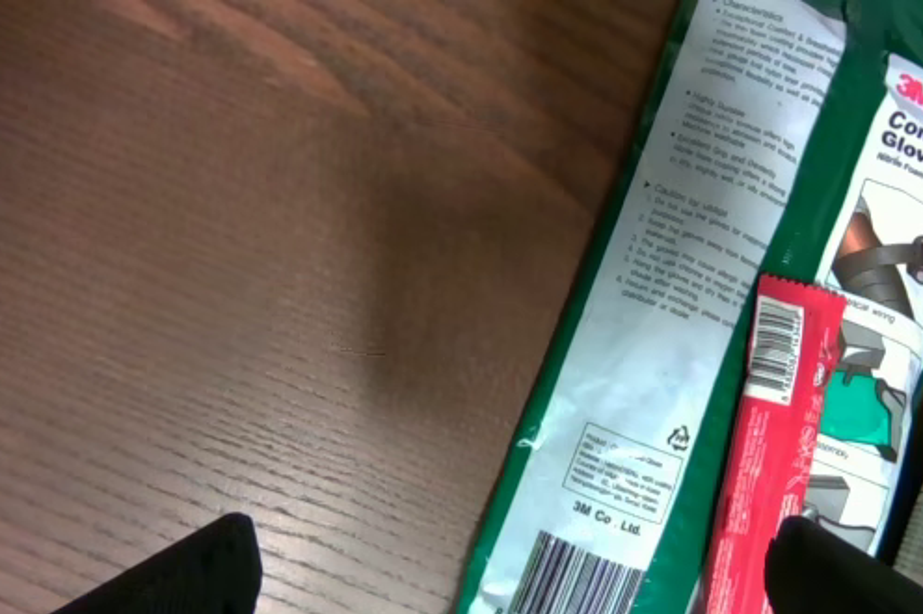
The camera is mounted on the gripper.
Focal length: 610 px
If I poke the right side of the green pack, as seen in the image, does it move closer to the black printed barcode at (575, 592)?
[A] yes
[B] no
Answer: [A]
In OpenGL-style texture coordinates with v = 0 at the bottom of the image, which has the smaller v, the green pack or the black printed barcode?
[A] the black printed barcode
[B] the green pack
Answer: [A]
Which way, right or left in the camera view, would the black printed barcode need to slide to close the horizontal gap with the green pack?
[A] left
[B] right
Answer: [B]
